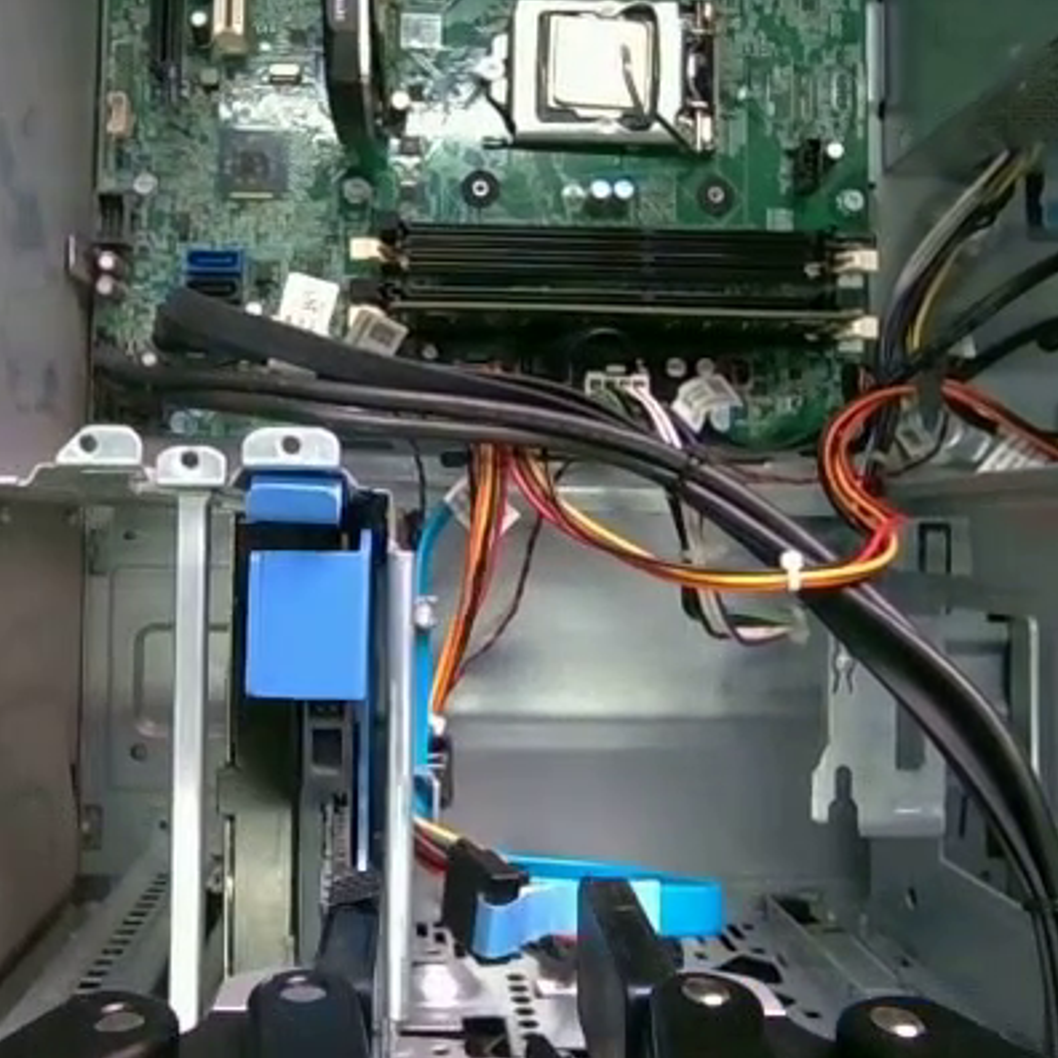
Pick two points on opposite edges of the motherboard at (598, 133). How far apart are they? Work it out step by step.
Physical size ≈ 24.6 cm
Edges: (100, 133), (869, 133)
Apparent size = 869 - 100 = 769 px
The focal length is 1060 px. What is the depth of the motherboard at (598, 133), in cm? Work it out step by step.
Distance = focal length * physical size / apparent size = 1060 * 24.6 / 769 = 33.9 cm
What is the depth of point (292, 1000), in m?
0.105
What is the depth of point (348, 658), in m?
0.189
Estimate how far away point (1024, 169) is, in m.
0.327
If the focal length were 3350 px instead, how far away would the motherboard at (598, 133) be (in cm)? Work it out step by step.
Distance = focal length * physical size / apparent size = 3350 * 24.6 / 769 = 107.2 cm
